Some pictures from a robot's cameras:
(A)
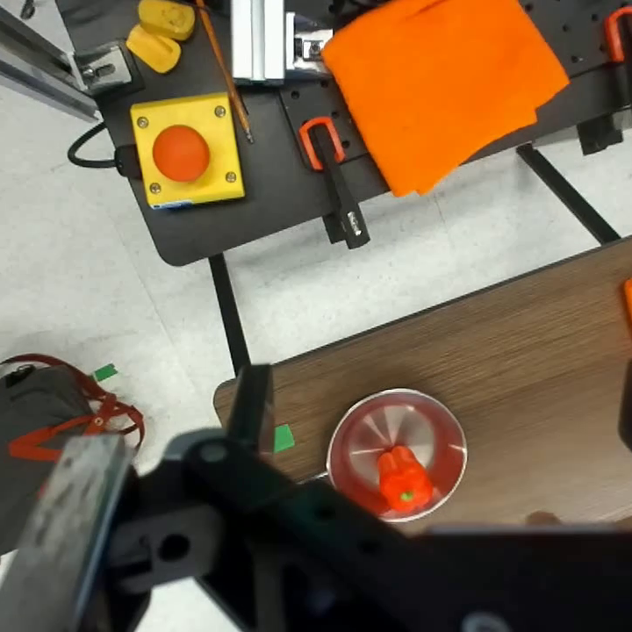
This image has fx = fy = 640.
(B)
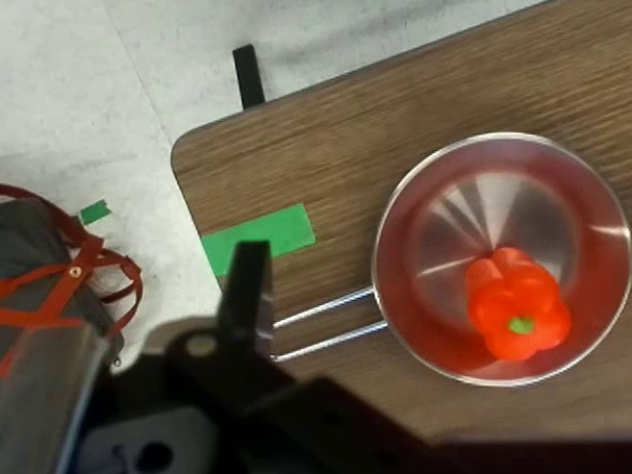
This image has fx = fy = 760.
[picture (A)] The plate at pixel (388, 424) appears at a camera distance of 651 mm.
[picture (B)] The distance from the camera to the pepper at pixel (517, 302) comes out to 395 mm.
